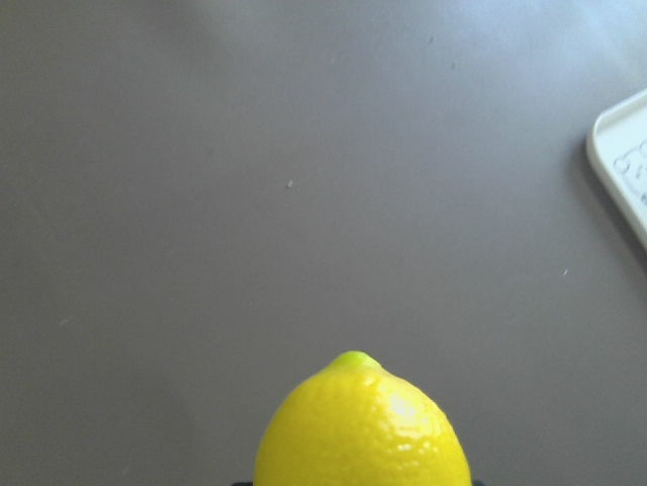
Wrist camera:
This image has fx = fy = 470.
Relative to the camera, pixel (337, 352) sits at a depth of 26.4cm.
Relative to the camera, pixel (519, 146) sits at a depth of 36.8cm.
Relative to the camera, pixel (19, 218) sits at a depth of 23.3cm.
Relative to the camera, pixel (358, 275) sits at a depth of 28.4cm.
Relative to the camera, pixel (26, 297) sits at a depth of 22.3cm.
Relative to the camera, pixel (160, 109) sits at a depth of 27.7cm.
